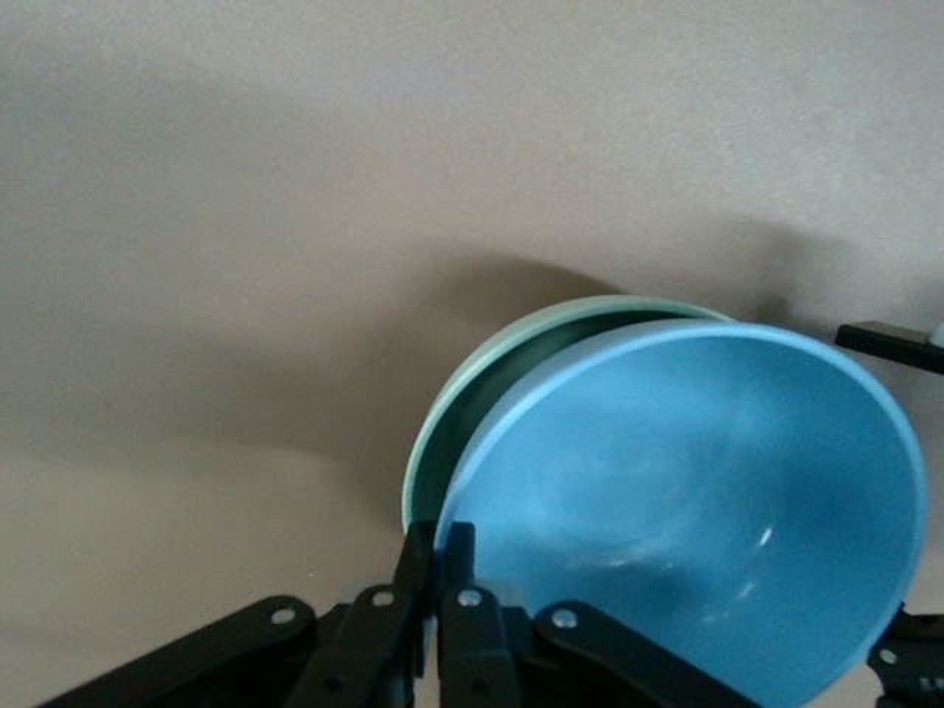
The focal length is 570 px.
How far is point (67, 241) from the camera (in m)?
0.194
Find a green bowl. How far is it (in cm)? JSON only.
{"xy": [549, 331], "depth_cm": 17.5}
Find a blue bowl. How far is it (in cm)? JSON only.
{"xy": [713, 483], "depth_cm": 18.5}
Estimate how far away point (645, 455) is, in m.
0.184
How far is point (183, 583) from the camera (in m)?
0.252
